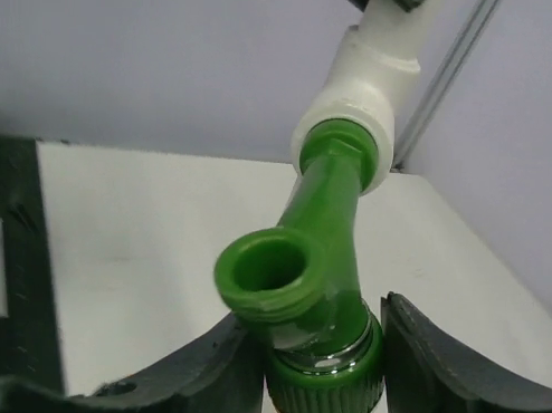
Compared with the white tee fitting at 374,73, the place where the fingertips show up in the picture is lower.
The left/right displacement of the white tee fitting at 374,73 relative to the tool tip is 0.02 m right.
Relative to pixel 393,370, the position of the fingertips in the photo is higher.
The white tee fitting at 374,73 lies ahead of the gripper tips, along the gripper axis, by 0.08 m.
